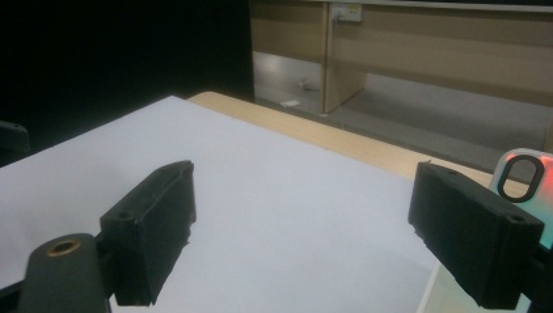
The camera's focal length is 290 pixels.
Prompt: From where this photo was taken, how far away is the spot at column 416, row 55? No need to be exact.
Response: 143 centimeters

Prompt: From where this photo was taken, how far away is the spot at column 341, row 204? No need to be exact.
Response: 34 centimeters

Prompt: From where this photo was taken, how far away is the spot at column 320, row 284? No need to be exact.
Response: 26 centimeters

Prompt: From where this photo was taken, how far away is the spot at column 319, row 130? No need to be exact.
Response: 52 centimeters

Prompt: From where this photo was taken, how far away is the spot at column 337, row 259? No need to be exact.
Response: 28 centimeters

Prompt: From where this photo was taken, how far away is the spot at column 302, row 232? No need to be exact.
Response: 31 centimeters

